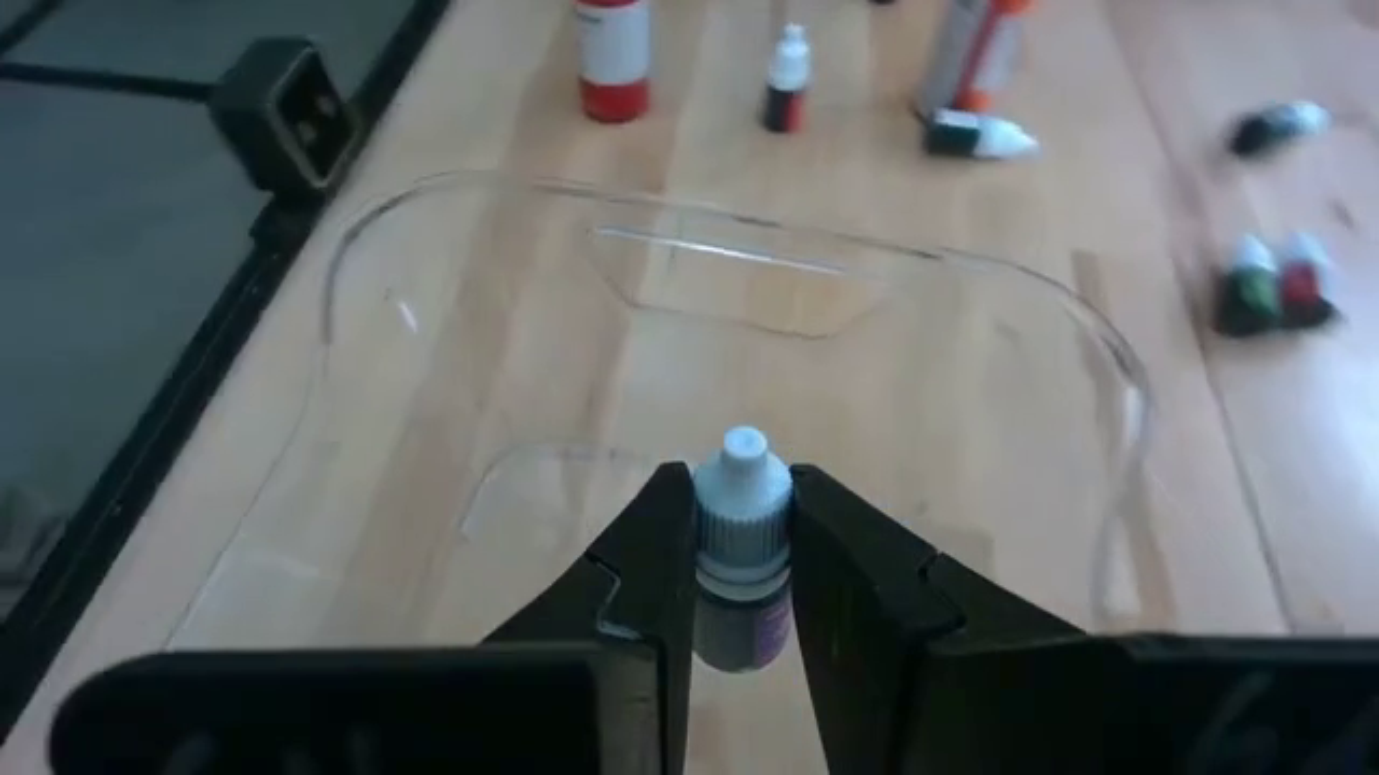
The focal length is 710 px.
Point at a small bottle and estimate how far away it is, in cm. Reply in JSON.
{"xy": [970, 136], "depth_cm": 31.8}
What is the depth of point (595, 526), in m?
0.228
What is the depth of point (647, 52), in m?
0.317
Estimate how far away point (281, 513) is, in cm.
22.8
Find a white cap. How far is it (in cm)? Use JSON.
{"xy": [744, 487], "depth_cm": 9.4}
